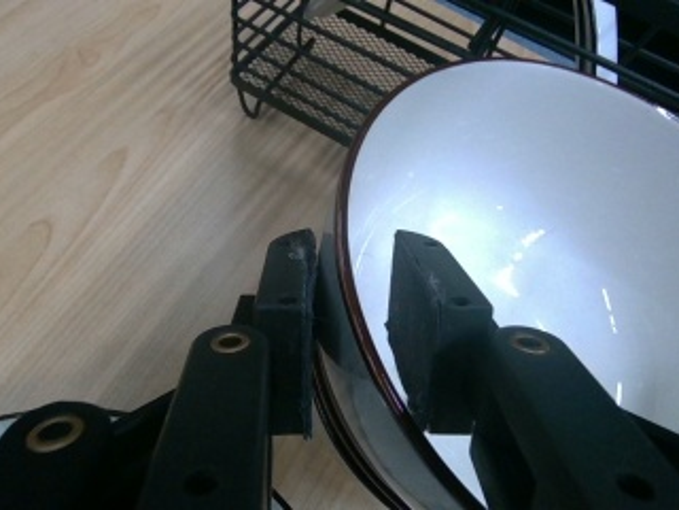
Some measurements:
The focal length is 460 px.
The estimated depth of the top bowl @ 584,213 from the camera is 18.4 centimetres.
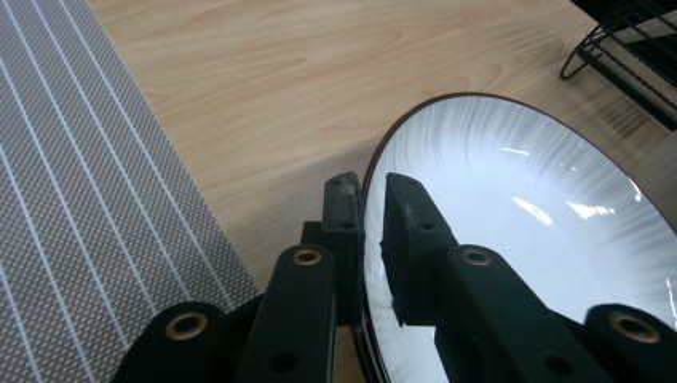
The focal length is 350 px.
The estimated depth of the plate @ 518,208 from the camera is 19.9 centimetres.
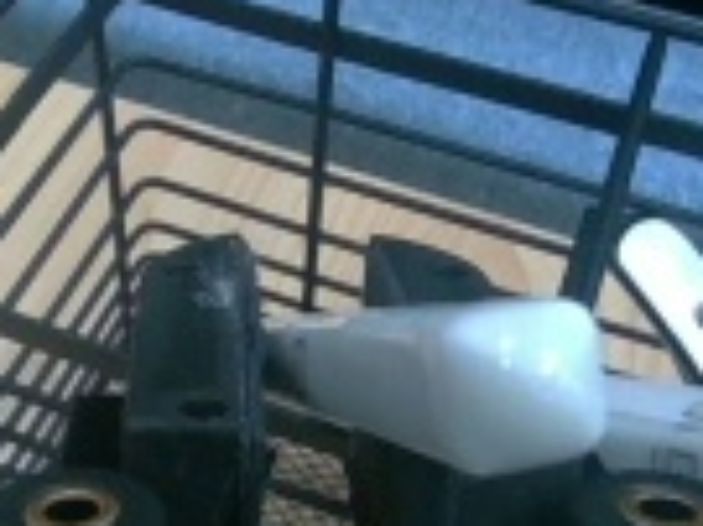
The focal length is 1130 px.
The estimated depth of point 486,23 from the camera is 142.0 centimetres.
